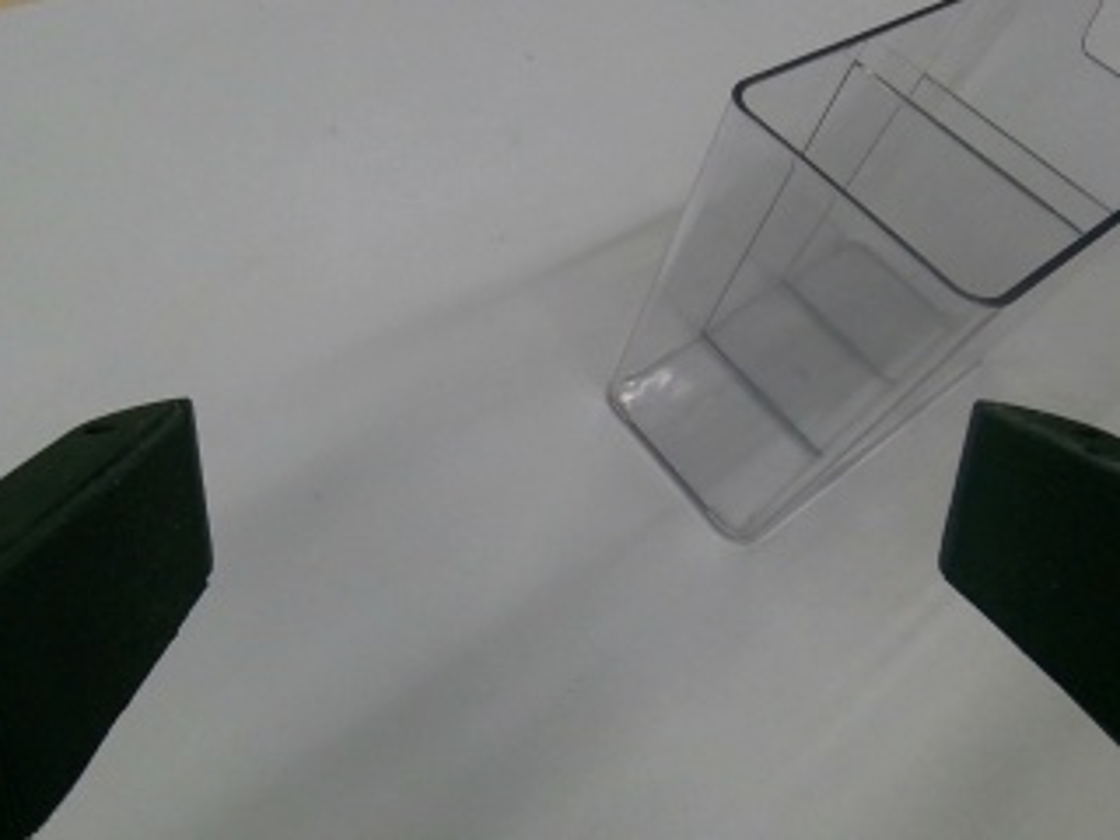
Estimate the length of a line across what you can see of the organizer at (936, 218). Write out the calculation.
True size ≈ 6.6 cm
Edges: (749, 77), (980, 349)
Size in pixels = √((980 - 749)² + (349 - 77)²) = 357 px
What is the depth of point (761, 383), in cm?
17.2
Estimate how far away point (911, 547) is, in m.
0.21
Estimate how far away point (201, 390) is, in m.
0.20
